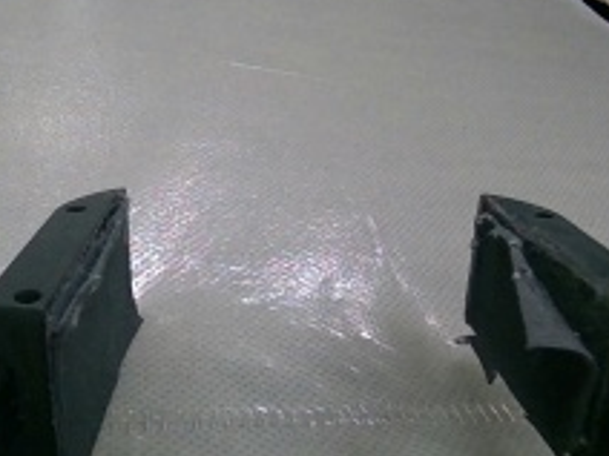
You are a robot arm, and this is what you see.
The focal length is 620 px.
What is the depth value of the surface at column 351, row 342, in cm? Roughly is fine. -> 14 cm
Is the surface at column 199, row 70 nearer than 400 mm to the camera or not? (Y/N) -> Y
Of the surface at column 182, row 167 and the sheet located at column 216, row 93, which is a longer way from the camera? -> The sheet located at column 216, row 93
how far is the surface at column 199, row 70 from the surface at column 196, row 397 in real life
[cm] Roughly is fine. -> 15 cm
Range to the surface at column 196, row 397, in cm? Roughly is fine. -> 11 cm
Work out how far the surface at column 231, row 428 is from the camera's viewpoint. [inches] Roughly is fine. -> 4 in
